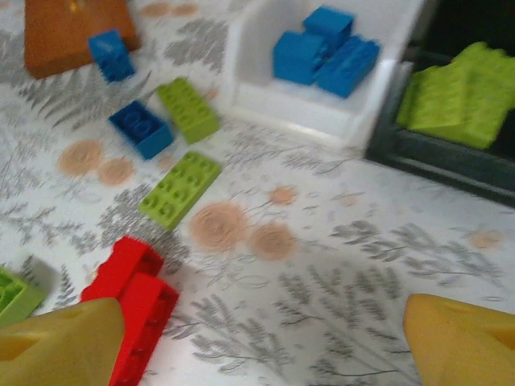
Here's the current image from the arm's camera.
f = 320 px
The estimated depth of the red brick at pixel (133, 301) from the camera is 17.5 centimetres.
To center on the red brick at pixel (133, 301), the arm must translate left.
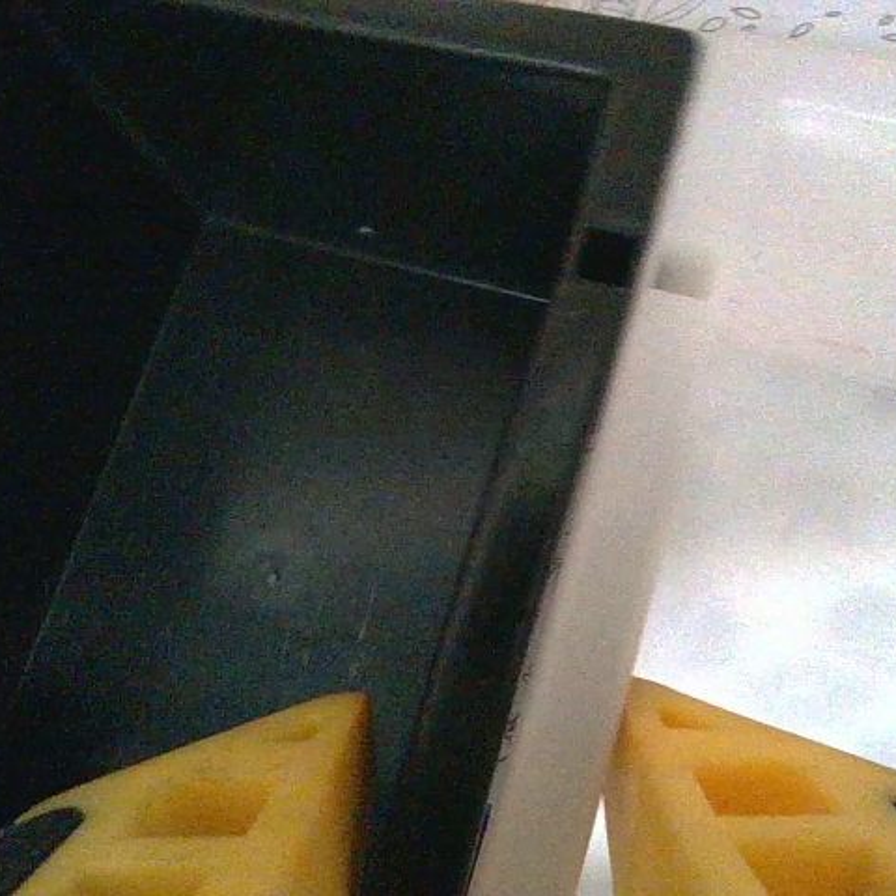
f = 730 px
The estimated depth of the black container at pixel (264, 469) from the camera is 14.3 centimetres.
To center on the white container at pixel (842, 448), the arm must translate right.
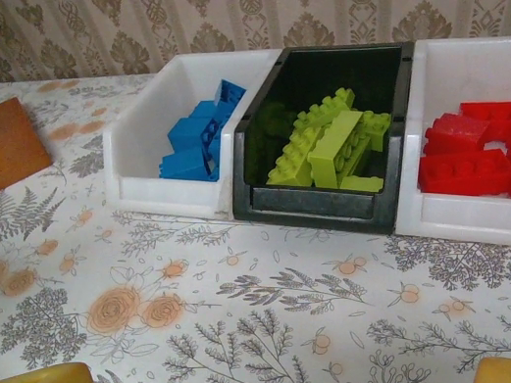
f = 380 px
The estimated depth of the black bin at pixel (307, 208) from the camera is 27.9 centimetres.
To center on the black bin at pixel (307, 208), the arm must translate right.
